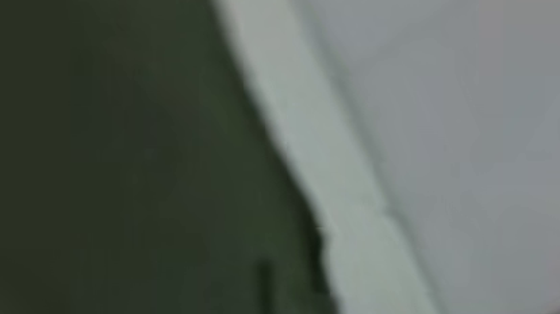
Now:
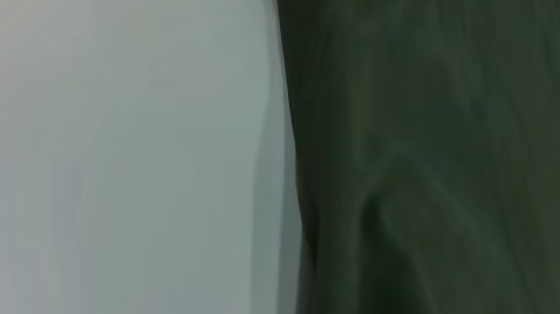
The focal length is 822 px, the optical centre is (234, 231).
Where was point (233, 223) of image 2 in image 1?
out of view
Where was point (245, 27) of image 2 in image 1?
out of view
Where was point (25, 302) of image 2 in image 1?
out of view
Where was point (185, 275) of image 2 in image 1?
out of view
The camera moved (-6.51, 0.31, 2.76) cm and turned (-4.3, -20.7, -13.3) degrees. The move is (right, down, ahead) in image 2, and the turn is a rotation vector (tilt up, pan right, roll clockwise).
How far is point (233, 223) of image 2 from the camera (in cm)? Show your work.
Match in image 1: out of view, so can't triangulate
Estimated depth ≈ 21.1 cm
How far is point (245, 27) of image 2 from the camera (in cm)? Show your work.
Match in image 1: out of view, so can't triangulate
Estimated depth ≈ 23.3 cm
